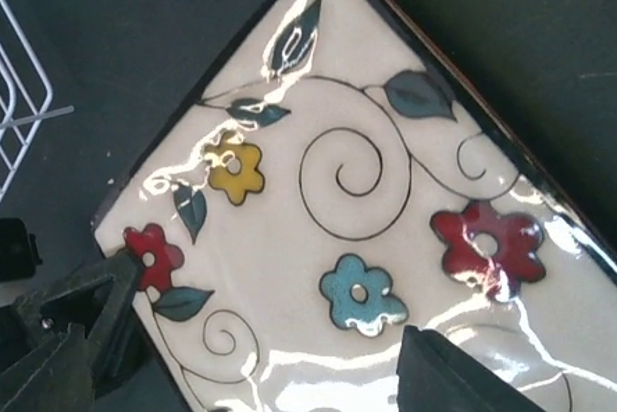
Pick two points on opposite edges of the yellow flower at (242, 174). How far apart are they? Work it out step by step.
True size ≈ 3.0 cm
Edge pixels: (214, 147), (259, 191)
Size in pixels = √((259 − 214)² + (191 − 147)²) = 63 px
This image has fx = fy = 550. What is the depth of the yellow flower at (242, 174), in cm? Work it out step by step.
Distance from the camera = focal length × true size / size in pixels = 550 × 3.0 / 63 = 26.2 cm
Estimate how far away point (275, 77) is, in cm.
23.1
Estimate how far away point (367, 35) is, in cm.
20.3
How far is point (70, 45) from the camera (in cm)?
36.3
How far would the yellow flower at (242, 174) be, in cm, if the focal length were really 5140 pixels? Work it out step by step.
Distance from the camera = focal length × true size / size in pixels = 5140 × 3.0 / 63 = 244.8 cm
